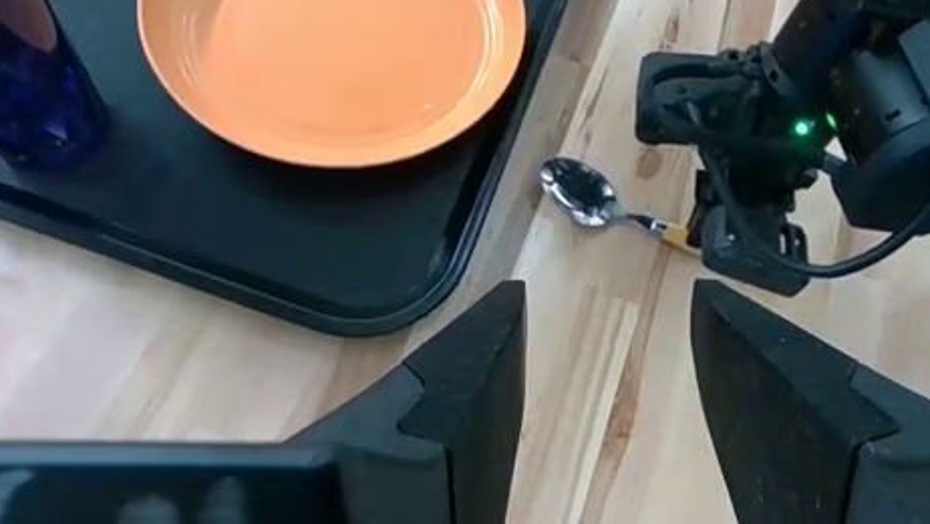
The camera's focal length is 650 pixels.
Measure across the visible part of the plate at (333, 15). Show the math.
Real span: about 25.3 cm
Edge pixels: (137, 17), (524, 17)
Span in pixels = 524 - 137 = 387 px
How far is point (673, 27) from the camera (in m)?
0.56
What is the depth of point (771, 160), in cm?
36.1
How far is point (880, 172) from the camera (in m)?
0.27
